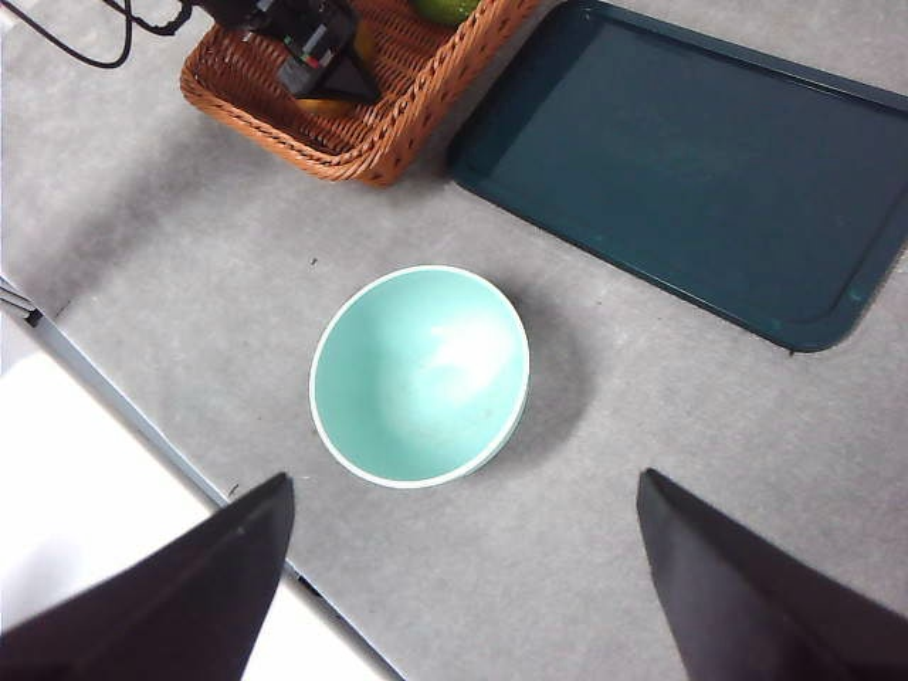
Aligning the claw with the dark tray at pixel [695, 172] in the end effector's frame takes 13.7 centimeters right and 2.6 centimeters up.
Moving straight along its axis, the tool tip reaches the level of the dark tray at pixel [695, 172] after 28.8 centimeters.
